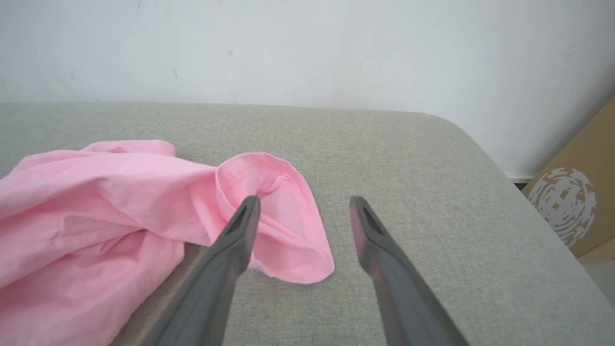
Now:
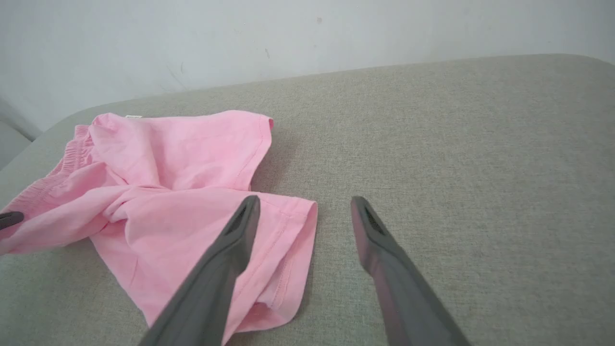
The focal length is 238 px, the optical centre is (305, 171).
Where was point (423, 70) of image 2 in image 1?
[315, 116]
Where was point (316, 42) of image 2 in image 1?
[228, 72]
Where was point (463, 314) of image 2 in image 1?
out of view
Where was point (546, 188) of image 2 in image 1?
[386, 228]
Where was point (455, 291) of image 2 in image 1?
[299, 325]
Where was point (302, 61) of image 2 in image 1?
[213, 88]
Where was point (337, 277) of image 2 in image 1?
hidden
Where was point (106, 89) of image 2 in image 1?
out of view
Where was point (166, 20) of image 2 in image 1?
[58, 21]
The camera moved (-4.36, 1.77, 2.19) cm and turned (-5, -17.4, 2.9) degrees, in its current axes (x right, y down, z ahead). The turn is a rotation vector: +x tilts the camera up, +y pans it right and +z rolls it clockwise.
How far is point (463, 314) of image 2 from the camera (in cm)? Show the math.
In image 1: out of view, so can't triangulate
Estimated depth ≈ 14.2 cm
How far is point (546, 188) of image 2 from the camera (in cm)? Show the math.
In image 1: (386, 228)
Lens distortion: too large to triangulate
Estimated depth ≈ 18.0 cm
